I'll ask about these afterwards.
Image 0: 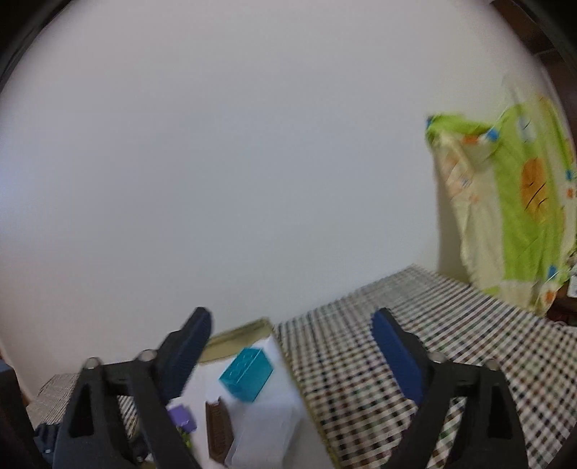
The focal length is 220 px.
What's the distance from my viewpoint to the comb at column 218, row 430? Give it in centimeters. 16.2 cm
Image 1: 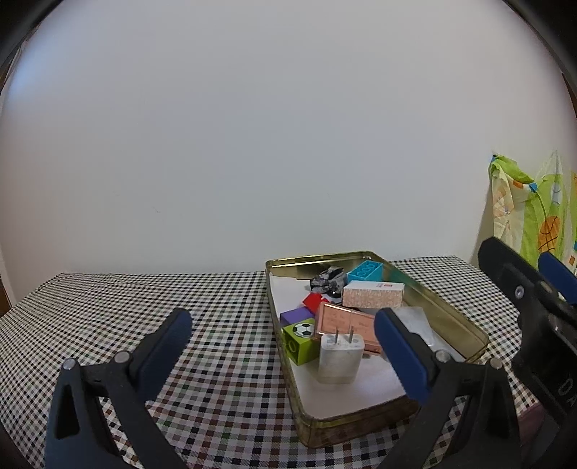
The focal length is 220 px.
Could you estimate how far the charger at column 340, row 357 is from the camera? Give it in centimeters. 16.1 cm
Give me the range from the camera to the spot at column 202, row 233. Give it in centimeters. 42.0 cm
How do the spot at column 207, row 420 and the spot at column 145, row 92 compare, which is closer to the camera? The spot at column 207, row 420
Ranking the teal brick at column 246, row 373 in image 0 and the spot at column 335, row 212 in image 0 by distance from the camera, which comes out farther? The spot at column 335, row 212 in image 0
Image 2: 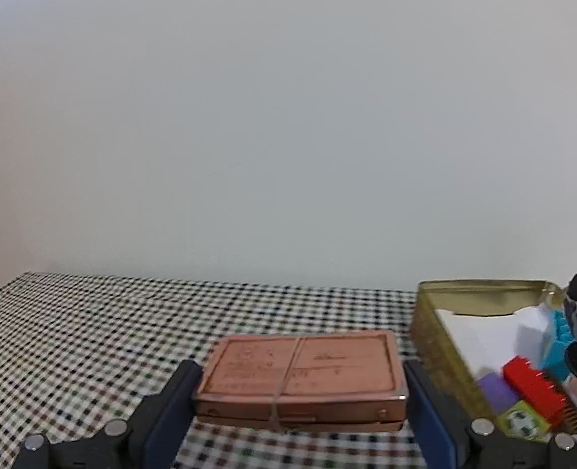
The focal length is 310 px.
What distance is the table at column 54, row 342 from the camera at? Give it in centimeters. 26.1 cm
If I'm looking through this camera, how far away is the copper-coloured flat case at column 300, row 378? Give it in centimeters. 9.3 cm
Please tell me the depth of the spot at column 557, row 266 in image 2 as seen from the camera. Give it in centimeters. 31.3 cm
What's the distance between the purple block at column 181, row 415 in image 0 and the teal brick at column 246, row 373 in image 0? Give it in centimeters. 10.9 cm
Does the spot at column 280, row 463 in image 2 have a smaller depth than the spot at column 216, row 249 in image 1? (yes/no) Yes
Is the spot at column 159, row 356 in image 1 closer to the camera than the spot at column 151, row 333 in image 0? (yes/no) Yes
